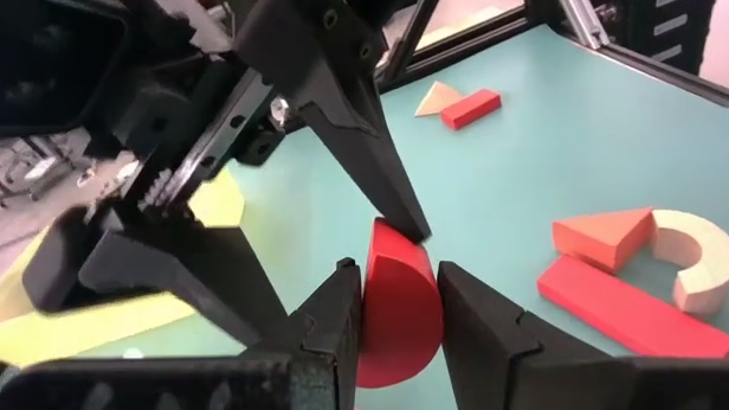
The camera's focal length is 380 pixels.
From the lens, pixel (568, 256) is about 24.8 cm away.
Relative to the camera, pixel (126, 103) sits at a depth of 12.8 cm.
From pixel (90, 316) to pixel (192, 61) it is 32.9 cm.
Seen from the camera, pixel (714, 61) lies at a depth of 58.6 cm.
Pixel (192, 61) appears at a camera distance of 13.1 cm.
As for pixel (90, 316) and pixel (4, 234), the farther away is pixel (4, 234).
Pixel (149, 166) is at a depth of 14.0 cm.
